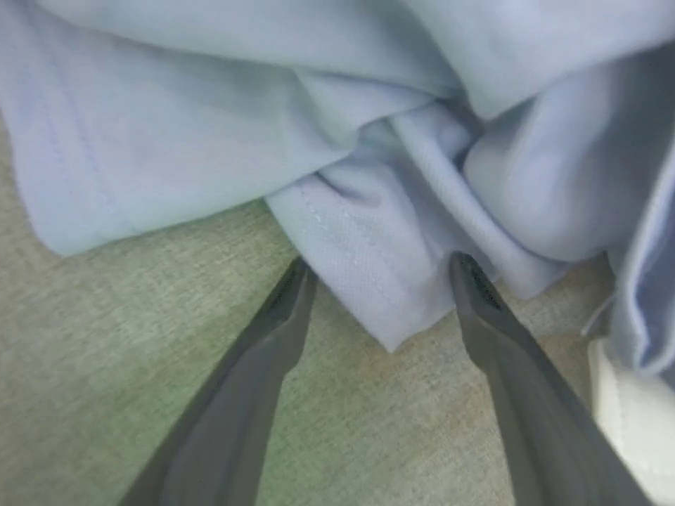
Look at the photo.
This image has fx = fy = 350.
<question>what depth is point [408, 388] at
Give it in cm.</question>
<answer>About 10.1 cm.</answer>
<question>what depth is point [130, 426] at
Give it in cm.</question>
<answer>About 9.2 cm.</answer>
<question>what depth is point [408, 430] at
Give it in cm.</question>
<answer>About 10.3 cm.</answer>
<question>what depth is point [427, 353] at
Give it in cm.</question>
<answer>About 10.1 cm.</answer>
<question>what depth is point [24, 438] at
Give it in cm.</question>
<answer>About 9.0 cm.</answer>
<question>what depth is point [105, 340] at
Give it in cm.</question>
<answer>About 9.0 cm.</answer>
